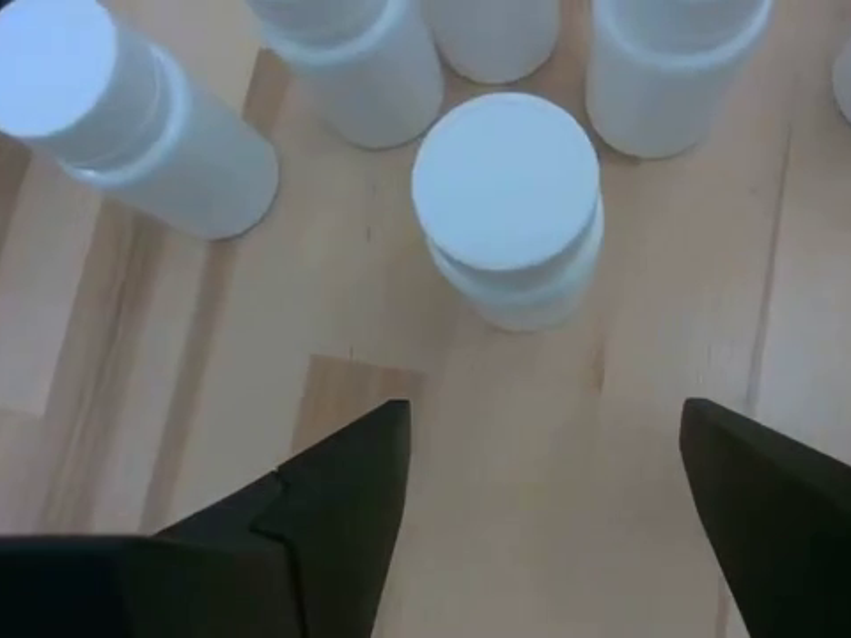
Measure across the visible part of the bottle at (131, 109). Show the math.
Actual size ≈ 3.7 cm
Edge pixels: (87, 181), (167, 54)
Size in pixels = √((167 − 87)² + (181 − 54)²) = 150 px
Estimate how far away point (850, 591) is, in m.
0.064
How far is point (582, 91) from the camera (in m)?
0.184
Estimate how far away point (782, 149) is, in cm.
17.4
